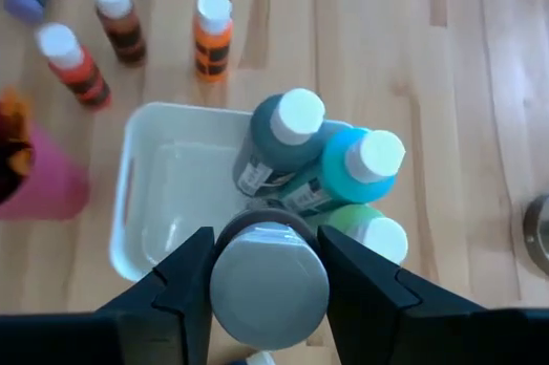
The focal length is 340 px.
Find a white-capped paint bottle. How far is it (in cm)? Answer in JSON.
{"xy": [269, 288], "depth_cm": 8.1}
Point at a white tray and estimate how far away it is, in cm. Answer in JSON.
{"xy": [170, 178], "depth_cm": 33.9}
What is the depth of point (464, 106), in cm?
39.3
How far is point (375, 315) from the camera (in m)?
0.069
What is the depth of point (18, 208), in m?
0.217
